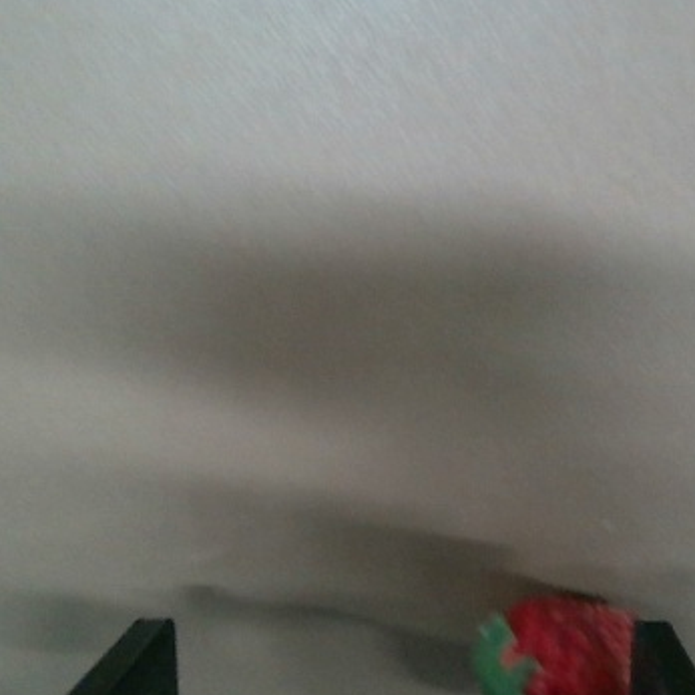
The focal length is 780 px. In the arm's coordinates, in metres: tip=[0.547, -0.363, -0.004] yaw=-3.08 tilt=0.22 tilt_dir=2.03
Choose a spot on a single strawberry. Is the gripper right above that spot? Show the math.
Single strawberry: pixel (555, 673)
Where the gripper would land: (405, 633)
Error right in the image: about 0.028 m
Error up in the image: about 0.004 m
Image right, in the arm's axes = (cos(yaw), sin(yaw)) = (cos(-3.08), sin(-3.08)) = (-0.998, -0.062)
Image up, in the arm's axes = (-sin(yaw), cos(yaw)) = (0.062, -0.998)
Move = error right * image right + error up * image up = 0.028 * (-0.998, -0.062) + 0.004 * (0.062, -0.998) = (-0.028, -0.006) m
New position = tip + move = (0.547, -0.363) + (-0.028, -0.006) = (0.519, -0.369) m
Distance to move = sqrt((-0.028)^2 + (-0.006)^2) = 0.029 m
Lined up (within 0.02 m)? 0.029 >= 0.02, so no
